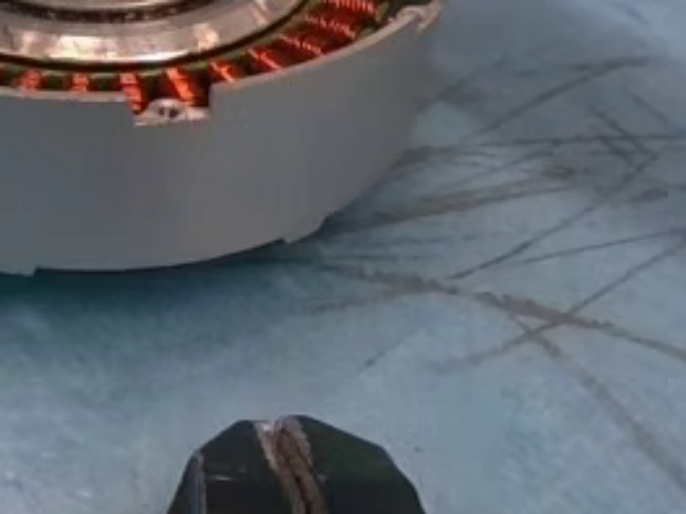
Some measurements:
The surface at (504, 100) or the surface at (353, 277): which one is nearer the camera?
The surface at (353, 277)

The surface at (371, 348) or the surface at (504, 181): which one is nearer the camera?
The surface at (371, 348)

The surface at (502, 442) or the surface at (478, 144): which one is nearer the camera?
The surface at (502, 442)

